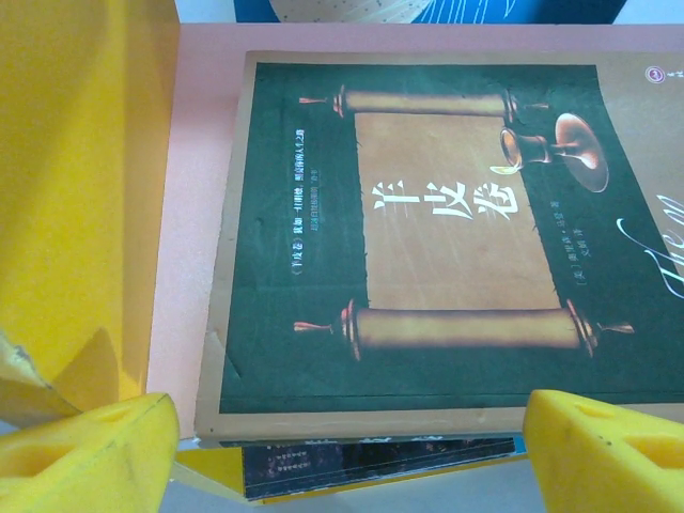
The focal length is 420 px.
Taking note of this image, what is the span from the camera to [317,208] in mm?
135

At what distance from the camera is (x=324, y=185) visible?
14.0 centimetres

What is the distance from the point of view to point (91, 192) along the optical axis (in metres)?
0.094

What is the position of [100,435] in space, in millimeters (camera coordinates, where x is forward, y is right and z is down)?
(71, -41, 31)

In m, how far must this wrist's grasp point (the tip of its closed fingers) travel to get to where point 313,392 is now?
0.017

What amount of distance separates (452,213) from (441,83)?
0.207 ft

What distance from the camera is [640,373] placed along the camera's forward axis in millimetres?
115

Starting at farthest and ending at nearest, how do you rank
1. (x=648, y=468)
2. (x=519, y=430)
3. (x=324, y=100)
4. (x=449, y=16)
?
1. (x=449, y=16)
2. (x=324, y=100)
3. (x=519, y=430)
4. (x=648, y=468)

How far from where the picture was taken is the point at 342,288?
12.2 cm

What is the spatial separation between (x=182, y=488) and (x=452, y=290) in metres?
0.454

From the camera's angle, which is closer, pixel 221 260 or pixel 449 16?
pixel 221 260

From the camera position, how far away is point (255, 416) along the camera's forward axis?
0.344 feet

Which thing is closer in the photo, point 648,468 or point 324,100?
point 648,468

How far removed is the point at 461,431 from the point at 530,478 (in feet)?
1.545

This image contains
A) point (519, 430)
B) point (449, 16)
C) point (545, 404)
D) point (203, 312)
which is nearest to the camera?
point (545, 404)

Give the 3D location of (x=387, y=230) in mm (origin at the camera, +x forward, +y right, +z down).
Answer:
(133, 14, -8)

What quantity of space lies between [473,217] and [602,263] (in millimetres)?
42

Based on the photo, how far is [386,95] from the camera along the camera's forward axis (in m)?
0.164

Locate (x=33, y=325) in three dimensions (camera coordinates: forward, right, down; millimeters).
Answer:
(69, -51, 12)

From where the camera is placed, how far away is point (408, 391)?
0.110m

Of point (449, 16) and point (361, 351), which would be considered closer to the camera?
point (361, 351)

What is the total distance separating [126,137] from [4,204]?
6.1 centimetres

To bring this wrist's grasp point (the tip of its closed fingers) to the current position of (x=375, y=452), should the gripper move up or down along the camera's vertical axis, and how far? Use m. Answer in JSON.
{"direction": "down", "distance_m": 0.114}

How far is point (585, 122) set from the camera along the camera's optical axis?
16.3 centimetres

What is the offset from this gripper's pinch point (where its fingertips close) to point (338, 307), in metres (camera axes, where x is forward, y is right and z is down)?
(0.026, -0.003, -0.020)

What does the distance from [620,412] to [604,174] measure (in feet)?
0.340

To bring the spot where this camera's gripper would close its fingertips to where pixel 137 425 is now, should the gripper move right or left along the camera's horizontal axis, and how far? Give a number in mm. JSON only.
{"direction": "left", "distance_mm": 40}
